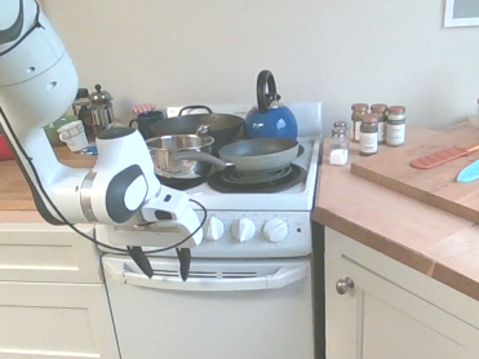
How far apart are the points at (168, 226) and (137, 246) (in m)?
0.107
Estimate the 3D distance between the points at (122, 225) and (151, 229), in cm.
6.4
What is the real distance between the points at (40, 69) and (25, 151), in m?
0.181
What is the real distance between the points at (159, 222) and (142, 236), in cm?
7.4
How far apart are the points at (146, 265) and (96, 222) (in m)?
0.249
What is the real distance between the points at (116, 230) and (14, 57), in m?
0.460
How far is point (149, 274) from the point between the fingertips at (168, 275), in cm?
4.1
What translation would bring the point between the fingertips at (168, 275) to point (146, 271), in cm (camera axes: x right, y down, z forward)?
-4.6, -0.9, -0.3
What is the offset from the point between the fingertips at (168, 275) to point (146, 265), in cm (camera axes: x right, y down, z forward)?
-4.4, -2.3, -0.9
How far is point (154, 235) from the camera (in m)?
0.982
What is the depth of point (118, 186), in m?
0.807
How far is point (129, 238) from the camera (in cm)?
100.7
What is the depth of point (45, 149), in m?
0.810
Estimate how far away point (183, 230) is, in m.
0.946
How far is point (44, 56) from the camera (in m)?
0.637
